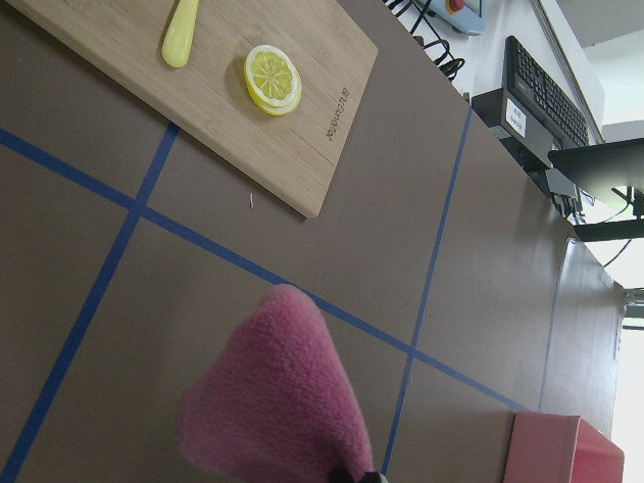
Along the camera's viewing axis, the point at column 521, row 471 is 73 centimetres out.
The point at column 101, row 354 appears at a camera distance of 36 centimetres.
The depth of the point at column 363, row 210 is 57 centimetres.
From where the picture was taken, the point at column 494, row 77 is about 102 centimetres away.
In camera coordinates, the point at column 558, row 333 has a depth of 92 centimetres.
